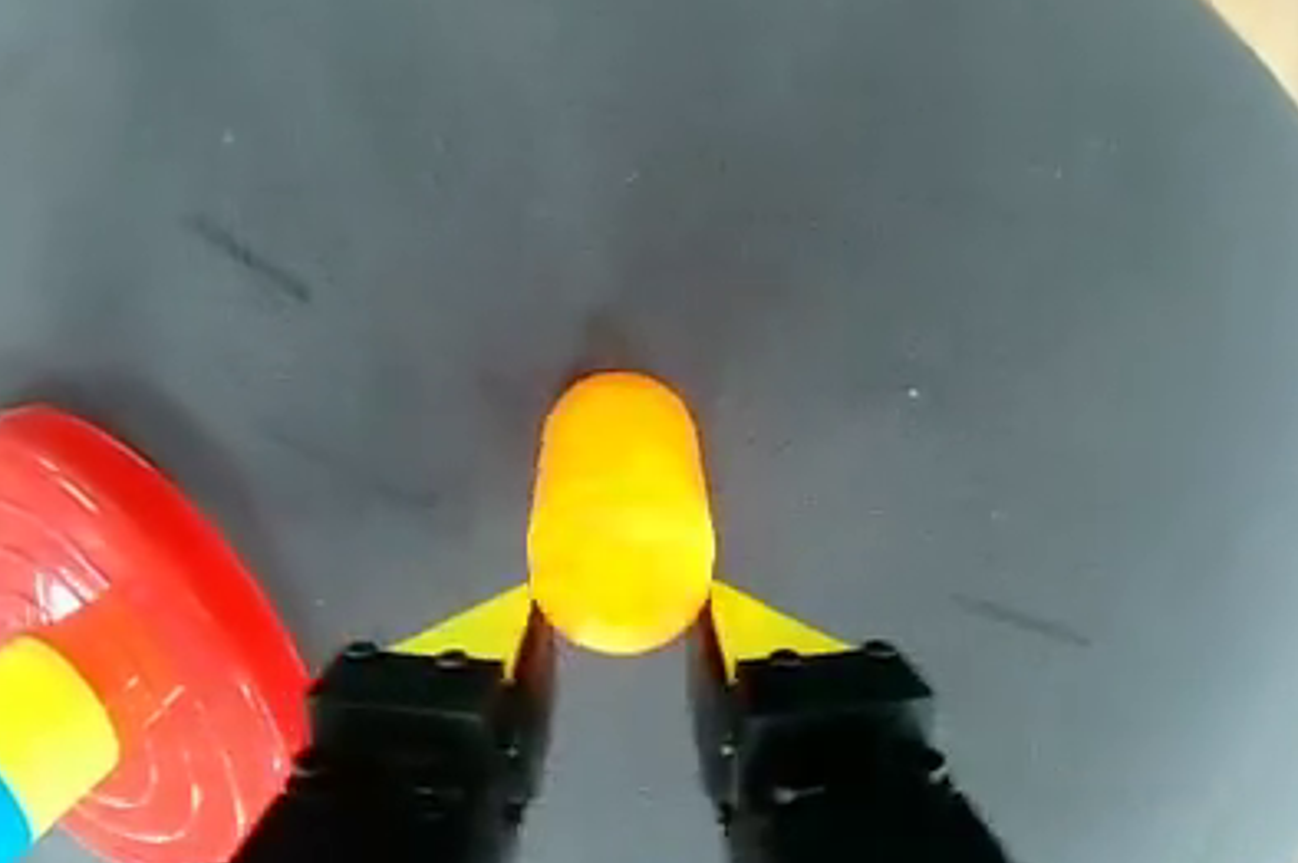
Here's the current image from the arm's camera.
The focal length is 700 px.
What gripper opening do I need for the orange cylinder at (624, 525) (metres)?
Maybe 0.03 m.

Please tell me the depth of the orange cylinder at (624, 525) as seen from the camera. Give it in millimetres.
109 mm, roughly.

